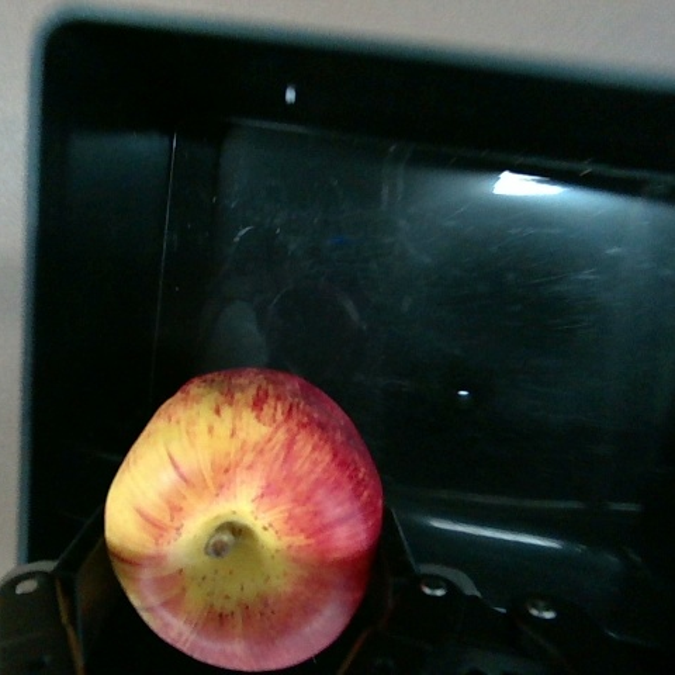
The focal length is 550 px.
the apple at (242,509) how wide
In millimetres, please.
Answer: ~65 millimetres.
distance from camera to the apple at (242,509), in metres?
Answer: ~0.121 metres.
